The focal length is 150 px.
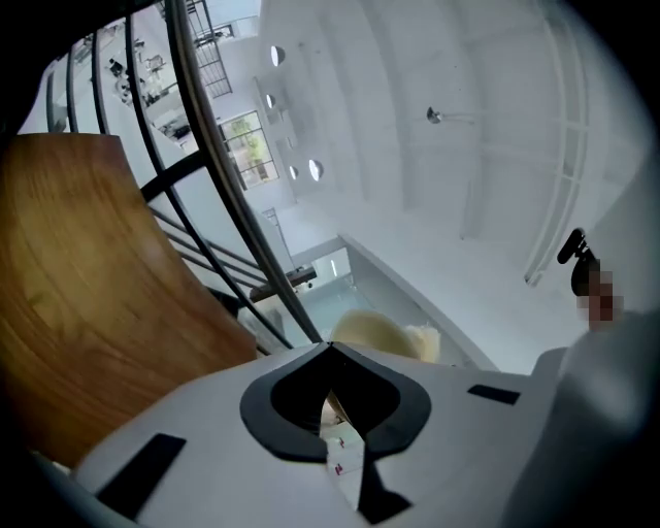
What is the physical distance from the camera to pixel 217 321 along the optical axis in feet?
1.64

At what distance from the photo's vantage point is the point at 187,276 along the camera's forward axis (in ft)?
1.35

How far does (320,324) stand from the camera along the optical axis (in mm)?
3821

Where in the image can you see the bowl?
[368,334]

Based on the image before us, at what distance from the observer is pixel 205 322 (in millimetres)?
434

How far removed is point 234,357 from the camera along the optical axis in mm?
509

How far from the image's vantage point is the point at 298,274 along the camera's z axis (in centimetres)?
247.3
